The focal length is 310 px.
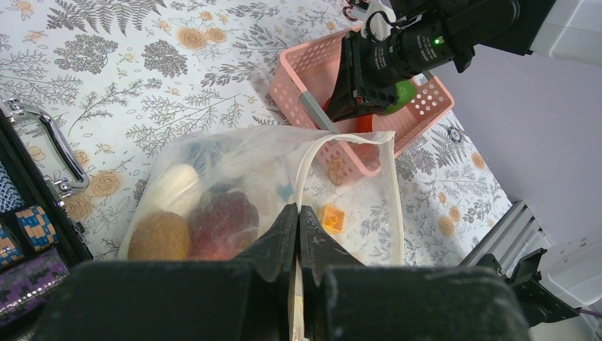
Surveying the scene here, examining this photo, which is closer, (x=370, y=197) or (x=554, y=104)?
(x=370, y=197)

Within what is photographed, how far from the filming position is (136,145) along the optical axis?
1.197 ft

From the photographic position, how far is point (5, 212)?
0.27 m

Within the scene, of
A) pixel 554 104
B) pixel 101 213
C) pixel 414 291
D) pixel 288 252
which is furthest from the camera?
pixel 554 104

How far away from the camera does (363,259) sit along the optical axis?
44.9 cm

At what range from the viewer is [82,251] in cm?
27.6

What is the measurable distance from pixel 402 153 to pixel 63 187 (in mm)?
508

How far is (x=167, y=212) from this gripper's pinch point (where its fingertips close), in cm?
18.6

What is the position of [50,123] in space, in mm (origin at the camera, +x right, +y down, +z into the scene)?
(-270, -54, 323)

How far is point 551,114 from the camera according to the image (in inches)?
23.63

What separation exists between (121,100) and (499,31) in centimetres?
41.8

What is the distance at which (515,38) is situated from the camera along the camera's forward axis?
0.892ft

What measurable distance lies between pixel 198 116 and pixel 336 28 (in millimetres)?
365

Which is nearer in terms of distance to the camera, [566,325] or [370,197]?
[370,197]

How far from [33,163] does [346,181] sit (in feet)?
1.19

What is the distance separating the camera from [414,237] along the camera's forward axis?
510 millimetres

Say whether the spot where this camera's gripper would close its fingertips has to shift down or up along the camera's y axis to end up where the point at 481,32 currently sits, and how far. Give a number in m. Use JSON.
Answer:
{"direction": "up", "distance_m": 0.150}

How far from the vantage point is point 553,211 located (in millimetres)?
662

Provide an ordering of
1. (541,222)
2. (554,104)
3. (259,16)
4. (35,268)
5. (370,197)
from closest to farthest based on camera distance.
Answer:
(35,268) → (370,197) → (259,16) → (554,104) → (541,222)

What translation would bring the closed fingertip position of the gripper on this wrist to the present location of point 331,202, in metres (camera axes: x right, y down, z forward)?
(0.045, 0.024, 0.311)

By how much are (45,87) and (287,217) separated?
38.1 centimetres

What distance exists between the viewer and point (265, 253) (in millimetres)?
86

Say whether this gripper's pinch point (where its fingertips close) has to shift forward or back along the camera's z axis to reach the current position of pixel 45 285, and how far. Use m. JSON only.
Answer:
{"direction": "forward", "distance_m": 0.099}

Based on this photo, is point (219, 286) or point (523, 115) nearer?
point (219, 286)

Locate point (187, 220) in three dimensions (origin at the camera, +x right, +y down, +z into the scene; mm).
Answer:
(-110, 45, 291)

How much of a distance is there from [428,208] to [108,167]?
1.633ft

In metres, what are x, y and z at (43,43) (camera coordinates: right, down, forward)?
(-0.308, -0.155, 0.360)
